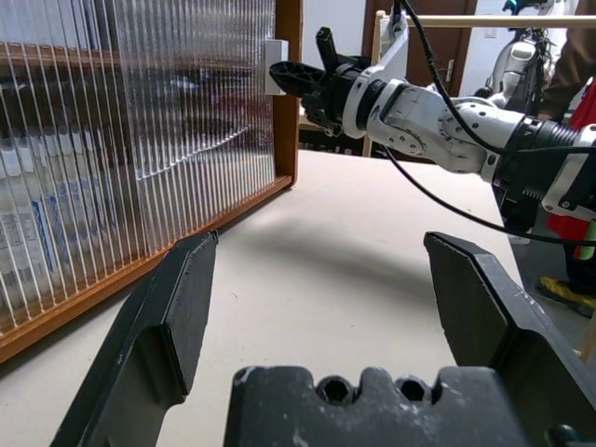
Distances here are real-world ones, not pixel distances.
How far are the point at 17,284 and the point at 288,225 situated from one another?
0.256 meters

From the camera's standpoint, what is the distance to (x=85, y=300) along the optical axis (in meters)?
0.244

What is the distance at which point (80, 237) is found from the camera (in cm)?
24.2

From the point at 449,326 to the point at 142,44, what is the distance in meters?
0.264

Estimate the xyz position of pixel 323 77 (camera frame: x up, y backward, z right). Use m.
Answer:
(0.145, -0.361, 0.026)

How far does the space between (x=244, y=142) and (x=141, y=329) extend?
338 millimetres

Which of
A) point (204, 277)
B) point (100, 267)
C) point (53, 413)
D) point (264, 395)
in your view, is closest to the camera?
point (264, 395)

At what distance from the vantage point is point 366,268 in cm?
33.0

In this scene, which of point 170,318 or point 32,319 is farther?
point 32,319

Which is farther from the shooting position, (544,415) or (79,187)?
(79,187)

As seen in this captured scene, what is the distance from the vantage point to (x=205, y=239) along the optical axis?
9.8 cm

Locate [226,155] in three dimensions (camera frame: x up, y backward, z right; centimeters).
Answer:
(6.8, -36.2, -7.0)

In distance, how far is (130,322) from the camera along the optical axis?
0.223ft

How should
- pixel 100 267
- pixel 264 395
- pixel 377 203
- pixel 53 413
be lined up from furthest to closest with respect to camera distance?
pixel 377 203 > pixel 100 267 > pixel 53 413 > pixel 264 395

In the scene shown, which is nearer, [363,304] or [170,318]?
[170,318]

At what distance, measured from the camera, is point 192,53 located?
294 millimetres

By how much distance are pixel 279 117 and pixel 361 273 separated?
0.262 m

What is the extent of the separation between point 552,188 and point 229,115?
285mm

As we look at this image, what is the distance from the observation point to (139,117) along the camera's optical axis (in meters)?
0.261

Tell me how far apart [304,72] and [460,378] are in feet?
1.195

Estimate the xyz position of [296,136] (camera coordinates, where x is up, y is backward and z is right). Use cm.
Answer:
(11.9, -50.0, -0.2)

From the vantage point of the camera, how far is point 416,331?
0.840 feet

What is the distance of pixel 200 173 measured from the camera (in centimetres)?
33.0
